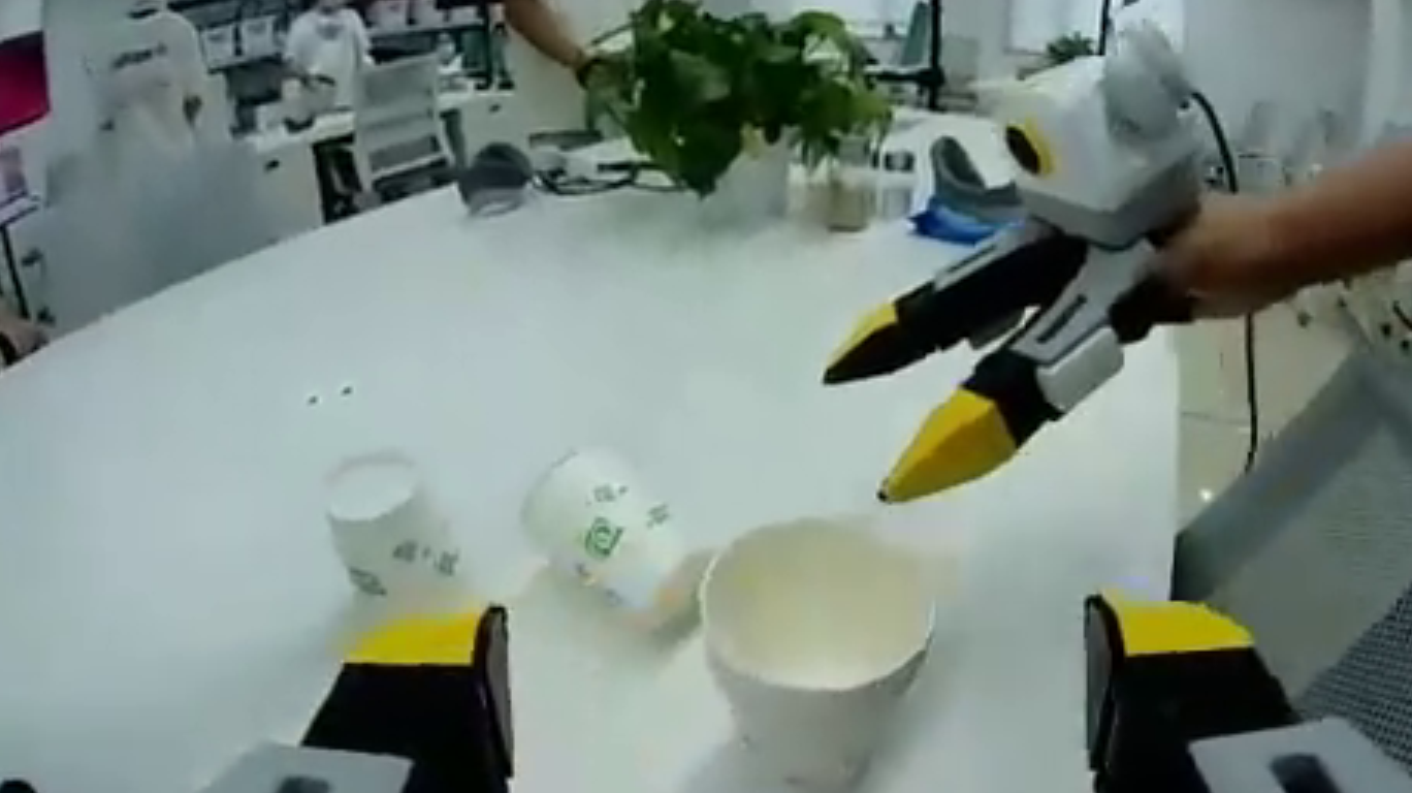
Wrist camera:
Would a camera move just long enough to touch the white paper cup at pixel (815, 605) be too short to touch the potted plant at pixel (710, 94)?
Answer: Yes.
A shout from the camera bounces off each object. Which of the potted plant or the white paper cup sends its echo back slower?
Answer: The potted plant.
